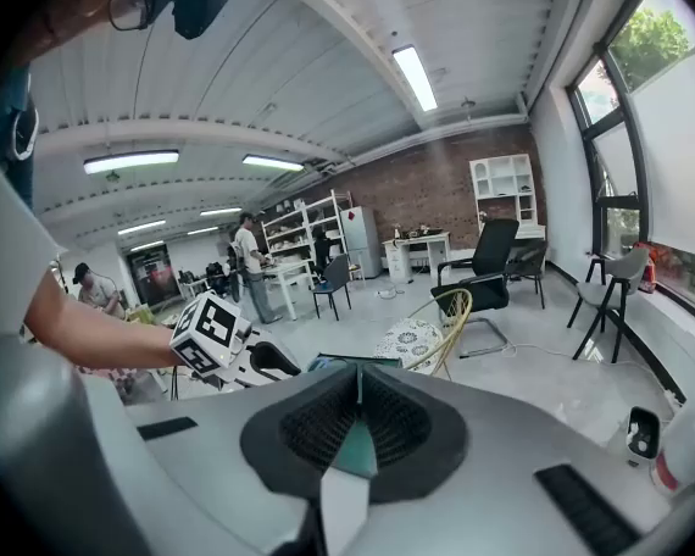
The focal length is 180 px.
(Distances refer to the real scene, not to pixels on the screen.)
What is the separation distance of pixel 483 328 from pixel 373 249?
9.673 ft

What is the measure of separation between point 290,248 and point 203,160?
3.06 metres

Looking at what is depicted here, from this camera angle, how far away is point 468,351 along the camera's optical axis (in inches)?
52.09

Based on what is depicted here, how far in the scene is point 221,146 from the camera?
2.39 meters

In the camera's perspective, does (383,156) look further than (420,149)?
Yes

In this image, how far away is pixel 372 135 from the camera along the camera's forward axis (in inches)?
127.08

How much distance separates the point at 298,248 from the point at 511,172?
5.42 meters

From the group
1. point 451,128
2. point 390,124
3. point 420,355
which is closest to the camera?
point 420,355

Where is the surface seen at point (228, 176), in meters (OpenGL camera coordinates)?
(-2.774, 2.322, -3.554)

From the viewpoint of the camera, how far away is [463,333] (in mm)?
1567

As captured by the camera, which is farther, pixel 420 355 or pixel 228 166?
pixel 228 166

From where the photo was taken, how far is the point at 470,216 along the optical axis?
307.5cm

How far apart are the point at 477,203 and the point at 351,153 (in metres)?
3.06

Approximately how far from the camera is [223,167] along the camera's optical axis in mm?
3102

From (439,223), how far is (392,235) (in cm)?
111.0

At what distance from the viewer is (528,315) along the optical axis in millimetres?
1437

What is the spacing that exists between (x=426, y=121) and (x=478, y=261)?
121.32 inches

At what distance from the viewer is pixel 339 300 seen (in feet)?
10.68

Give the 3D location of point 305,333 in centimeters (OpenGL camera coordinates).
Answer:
(-55.7, -73.1, -236.4)

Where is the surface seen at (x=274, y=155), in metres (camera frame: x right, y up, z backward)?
(-1.532, 2.522, -3.282)

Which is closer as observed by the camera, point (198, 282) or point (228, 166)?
point (228, 166)

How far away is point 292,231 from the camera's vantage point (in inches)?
192.51

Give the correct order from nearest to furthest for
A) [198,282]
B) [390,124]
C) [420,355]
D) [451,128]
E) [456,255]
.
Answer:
[420,355] → [451,128] → [390,124] → [456,255] → [198,282]
